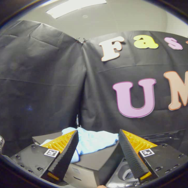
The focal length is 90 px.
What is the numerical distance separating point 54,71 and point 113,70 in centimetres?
44.3

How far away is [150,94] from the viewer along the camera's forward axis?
470 millimetres

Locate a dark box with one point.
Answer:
(93, 162)

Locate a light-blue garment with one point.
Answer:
(91, 141)

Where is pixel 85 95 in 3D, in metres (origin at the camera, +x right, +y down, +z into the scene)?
(-0.071, 0.018, 0.708)

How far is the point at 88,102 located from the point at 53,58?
480 millimetres

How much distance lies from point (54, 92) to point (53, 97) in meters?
0.040

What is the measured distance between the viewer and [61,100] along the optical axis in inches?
21.16

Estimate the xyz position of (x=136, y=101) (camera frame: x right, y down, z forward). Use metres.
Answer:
(0.290, 0.058, 0.527)

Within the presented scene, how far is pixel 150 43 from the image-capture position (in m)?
0.492

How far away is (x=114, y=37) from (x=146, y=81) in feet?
2.060

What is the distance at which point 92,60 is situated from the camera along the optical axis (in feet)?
2.504

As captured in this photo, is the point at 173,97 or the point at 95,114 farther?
the point at 95,114

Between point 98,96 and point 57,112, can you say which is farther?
point 98,96

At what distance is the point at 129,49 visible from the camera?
1.936 ft

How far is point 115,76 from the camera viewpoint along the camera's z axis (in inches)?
24.61

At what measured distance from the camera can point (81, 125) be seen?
2.246 ft

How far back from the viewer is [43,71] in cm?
45.2

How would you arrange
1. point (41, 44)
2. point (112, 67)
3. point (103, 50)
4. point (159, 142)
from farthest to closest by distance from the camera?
point (103, 50) > point (112, 67) > point (41, 44) > point (159, 142)
